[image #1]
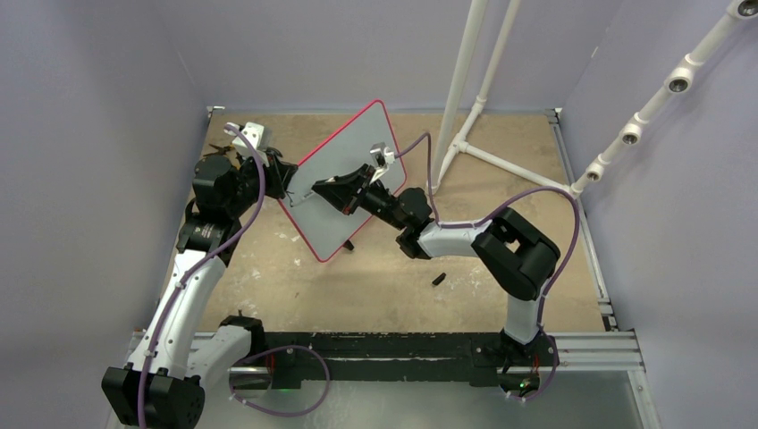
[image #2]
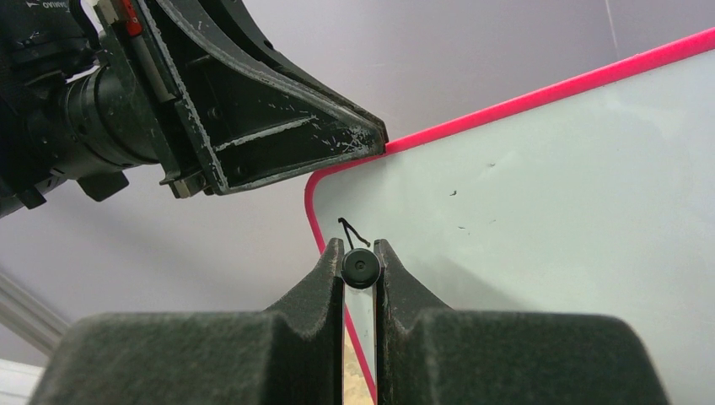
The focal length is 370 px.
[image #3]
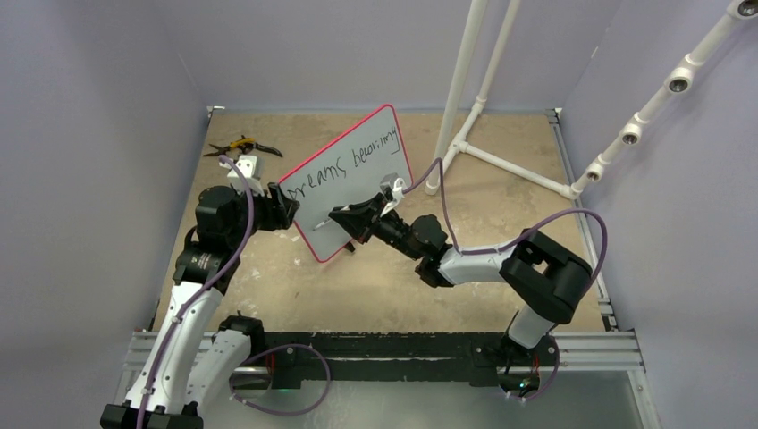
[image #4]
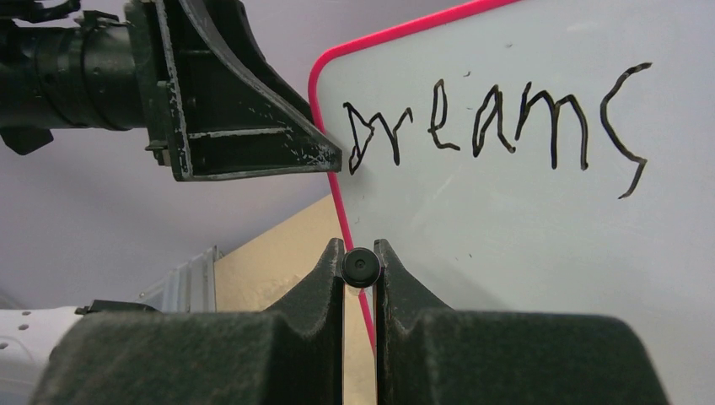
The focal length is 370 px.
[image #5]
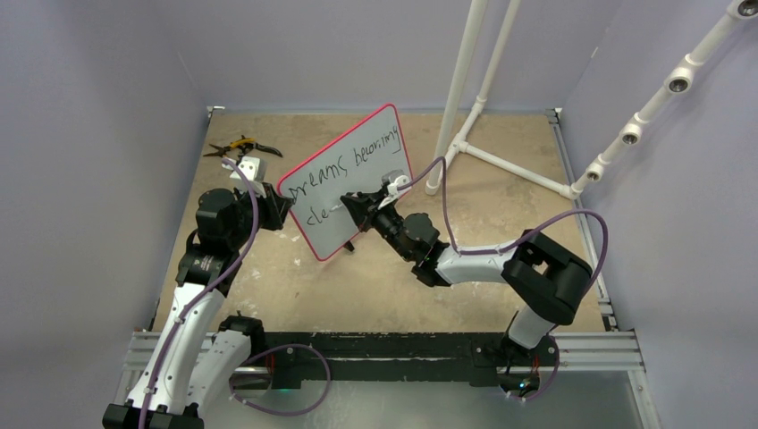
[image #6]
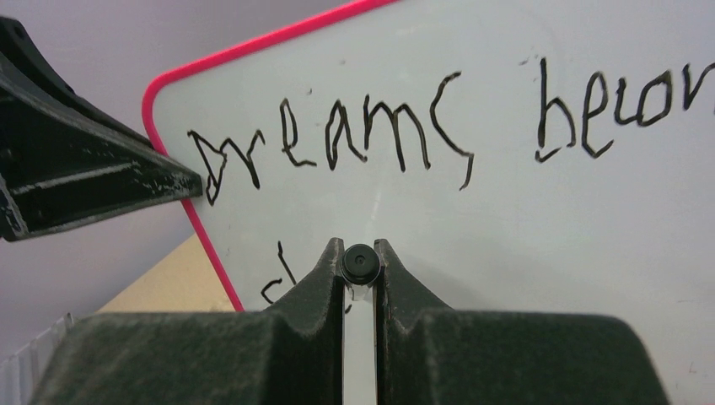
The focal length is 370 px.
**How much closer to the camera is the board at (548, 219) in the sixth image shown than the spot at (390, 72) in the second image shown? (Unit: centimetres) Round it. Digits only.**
37

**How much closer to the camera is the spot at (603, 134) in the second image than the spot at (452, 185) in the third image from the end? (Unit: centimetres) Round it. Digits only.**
8

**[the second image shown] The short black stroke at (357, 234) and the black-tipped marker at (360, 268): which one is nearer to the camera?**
black-tipped marker

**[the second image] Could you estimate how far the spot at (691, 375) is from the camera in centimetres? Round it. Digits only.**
12

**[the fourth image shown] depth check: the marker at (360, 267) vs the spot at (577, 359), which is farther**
marker at (360, 267)

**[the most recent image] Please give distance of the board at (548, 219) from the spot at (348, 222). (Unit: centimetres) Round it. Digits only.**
11

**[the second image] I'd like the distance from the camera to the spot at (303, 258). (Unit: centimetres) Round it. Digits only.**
64

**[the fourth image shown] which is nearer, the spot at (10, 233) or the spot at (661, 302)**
spot at (661, 302)

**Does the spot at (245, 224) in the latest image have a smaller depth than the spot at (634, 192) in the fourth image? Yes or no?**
no

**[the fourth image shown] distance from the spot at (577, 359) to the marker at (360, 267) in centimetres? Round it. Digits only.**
8

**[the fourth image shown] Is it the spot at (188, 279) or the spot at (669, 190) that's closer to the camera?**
spot at (669, 190)

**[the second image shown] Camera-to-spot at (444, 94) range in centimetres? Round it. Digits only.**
58

